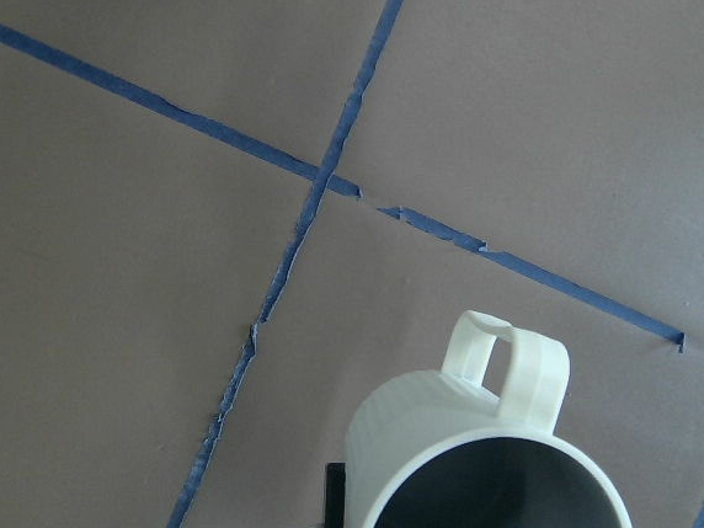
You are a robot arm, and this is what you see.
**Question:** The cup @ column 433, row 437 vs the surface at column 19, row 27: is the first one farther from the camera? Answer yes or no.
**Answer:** No.

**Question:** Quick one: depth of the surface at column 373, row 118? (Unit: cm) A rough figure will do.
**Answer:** 38 cm.

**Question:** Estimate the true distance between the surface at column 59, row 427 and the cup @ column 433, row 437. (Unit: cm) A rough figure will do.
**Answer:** 29 cm.

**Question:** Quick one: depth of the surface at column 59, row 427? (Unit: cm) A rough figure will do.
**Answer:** 35 cm.

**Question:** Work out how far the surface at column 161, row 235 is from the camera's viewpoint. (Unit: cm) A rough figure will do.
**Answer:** 36 cm.

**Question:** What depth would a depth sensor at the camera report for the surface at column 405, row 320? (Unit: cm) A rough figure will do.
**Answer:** 39 cm.

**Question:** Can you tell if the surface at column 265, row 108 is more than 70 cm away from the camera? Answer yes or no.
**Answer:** No.

